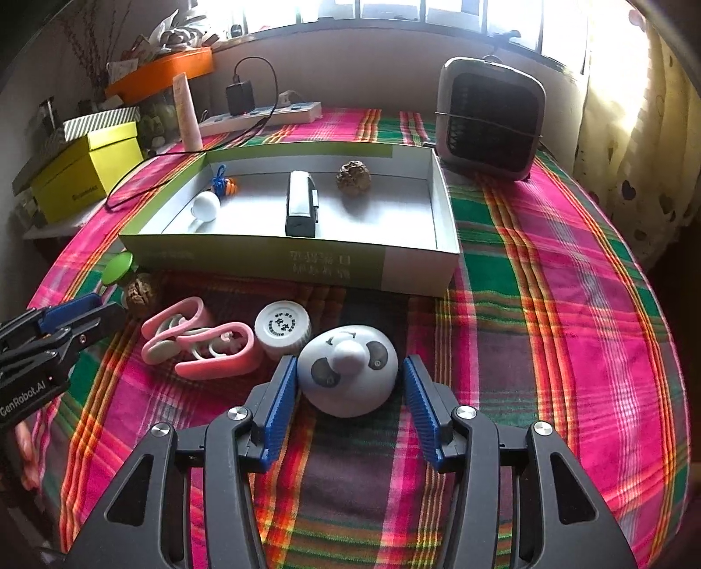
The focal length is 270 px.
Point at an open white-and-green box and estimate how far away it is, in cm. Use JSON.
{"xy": [332, 263], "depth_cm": 14.2}
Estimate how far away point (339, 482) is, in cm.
9.3
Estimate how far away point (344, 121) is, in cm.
38.6
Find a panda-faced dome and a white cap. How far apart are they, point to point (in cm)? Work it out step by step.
Panda-faced dome: pixel (346, 394), depth ≈ 10.4 cm
White cap: pixel (282, 325), depth ≈ 12.1 cm
Offset in the image plane ≈ 3.9 cm
Depth offset = 12.1 - 10.4 = 1.7 cm
Distance = √(offset in the image plane² + depth offset²) = √(3.9² + 1.7²) = 4.3 cm
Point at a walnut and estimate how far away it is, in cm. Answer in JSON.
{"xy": [352, 174], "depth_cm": 20.0}
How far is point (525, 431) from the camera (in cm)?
6.6
